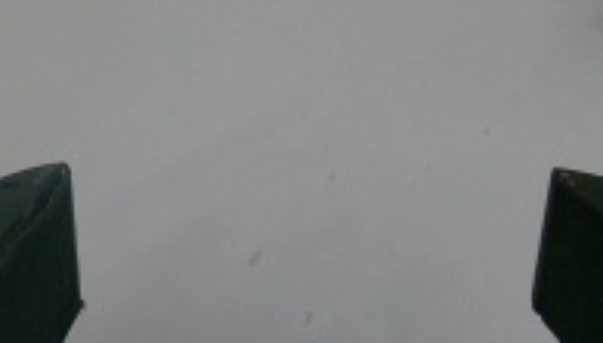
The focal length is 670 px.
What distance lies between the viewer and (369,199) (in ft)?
0.648

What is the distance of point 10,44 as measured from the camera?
22.7cm

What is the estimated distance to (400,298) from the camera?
0.178m

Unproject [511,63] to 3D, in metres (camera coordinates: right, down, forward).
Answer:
(0.071, -0.037, 0.238)

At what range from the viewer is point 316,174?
0.202 metres

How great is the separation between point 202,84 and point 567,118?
11.8 centimetres

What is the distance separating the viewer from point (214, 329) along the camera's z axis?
0.169m

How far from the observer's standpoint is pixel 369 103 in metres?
0.222

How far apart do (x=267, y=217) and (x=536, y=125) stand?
0.306ft

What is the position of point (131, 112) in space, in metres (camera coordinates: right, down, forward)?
(-0.055, -0.019, 0.212)

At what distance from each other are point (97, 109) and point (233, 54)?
51 millimetres

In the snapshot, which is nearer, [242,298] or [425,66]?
[242,298]

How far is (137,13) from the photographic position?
242 mm

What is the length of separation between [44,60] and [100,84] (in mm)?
24

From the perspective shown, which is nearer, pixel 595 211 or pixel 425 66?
pixel 595 211

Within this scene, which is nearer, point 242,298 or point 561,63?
point 242,298

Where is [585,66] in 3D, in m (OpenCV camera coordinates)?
(0.097, -0.036, 0.239)

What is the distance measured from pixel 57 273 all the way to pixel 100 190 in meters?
0.108

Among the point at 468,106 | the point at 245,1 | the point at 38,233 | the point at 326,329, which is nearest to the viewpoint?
the point at 38,233

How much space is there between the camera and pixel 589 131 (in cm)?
22.0

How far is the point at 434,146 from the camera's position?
0.212 metres

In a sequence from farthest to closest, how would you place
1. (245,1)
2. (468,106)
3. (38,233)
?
(245,1) > (468,106) > (38,233)

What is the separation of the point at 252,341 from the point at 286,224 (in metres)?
0.037
